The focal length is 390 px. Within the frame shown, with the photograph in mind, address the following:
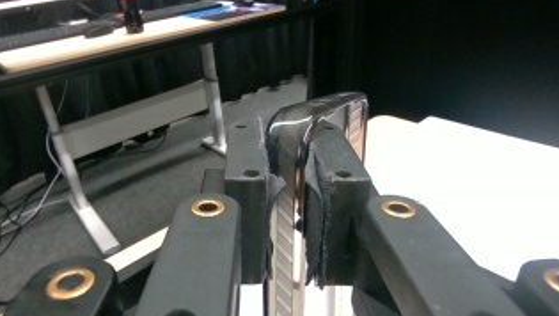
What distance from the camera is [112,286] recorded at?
0.193 ft

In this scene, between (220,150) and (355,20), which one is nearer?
(355,20)

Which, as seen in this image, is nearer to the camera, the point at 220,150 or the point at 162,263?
the point at 162,263

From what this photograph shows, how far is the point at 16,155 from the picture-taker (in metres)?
1.74

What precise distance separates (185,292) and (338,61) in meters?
1.60

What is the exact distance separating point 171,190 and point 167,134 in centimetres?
62.9

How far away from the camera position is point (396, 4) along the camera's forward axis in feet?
4.61

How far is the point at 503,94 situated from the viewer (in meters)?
1.20

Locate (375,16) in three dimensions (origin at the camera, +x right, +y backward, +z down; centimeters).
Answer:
(35.9, -149.1, -53.3)

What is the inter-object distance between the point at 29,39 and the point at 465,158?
4.150ft

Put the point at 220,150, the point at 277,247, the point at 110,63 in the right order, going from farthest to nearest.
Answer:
the point at 220,150 > the point at 110,63 > the point at 277,247

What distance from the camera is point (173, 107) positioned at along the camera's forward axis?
182.2cm

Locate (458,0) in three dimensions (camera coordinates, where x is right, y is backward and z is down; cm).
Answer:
(55.0, -123.0, -48.5)

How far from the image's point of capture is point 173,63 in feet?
6.68

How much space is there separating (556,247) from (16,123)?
1.98 m

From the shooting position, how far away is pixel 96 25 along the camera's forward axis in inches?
51.11

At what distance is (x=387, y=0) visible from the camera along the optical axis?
1429 millimetres

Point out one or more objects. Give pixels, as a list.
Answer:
- thin lid (318, 119)
